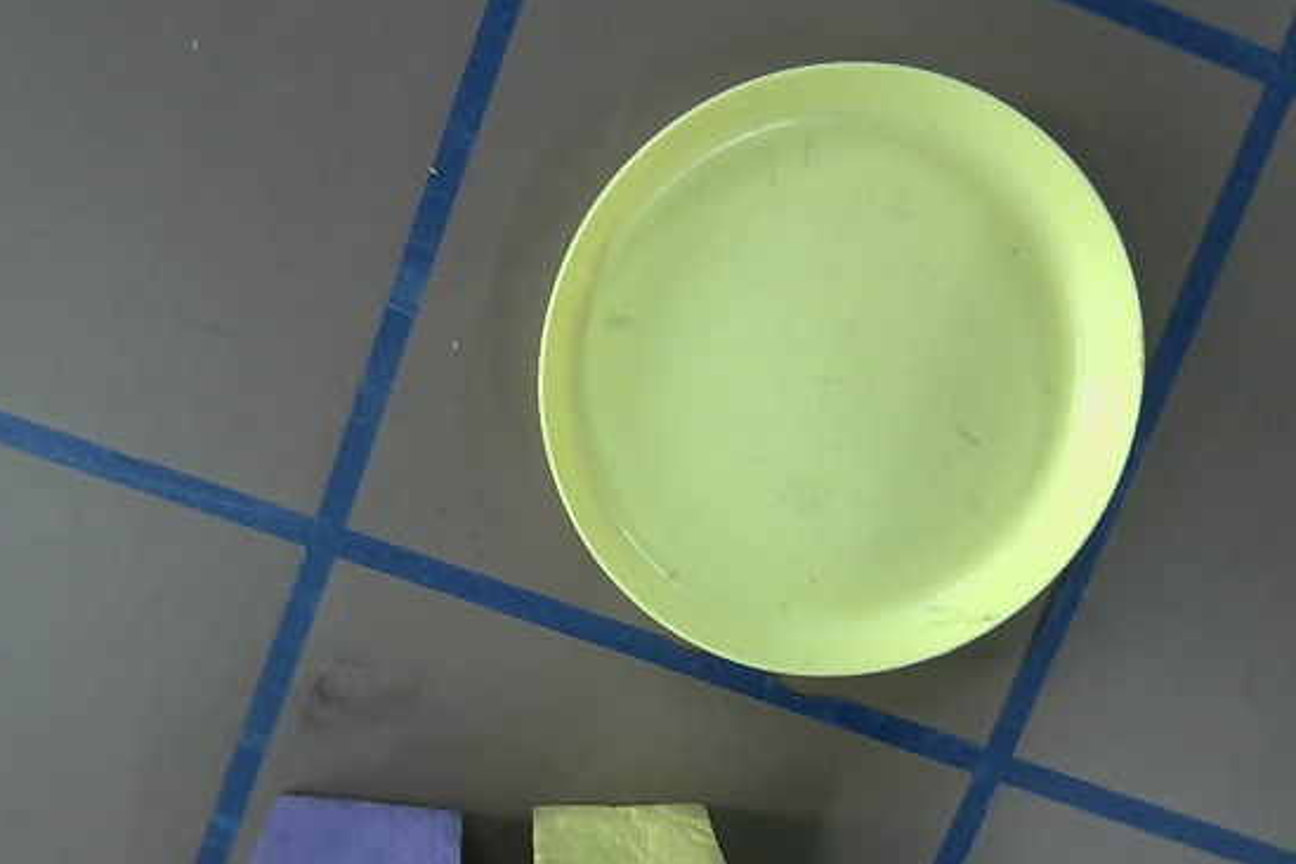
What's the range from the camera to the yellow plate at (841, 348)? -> 0.343 meters.
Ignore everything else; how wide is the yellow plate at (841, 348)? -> 0.183 meters.
